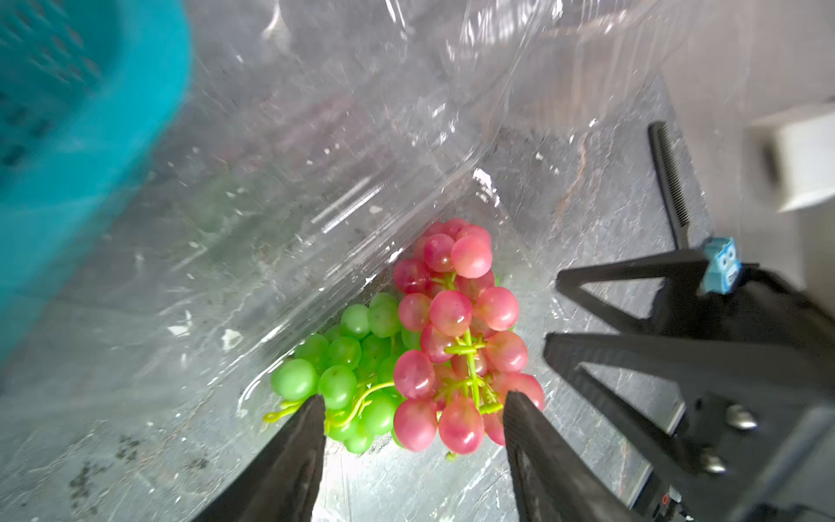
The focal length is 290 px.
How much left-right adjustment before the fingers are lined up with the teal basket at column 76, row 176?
0.08 m left

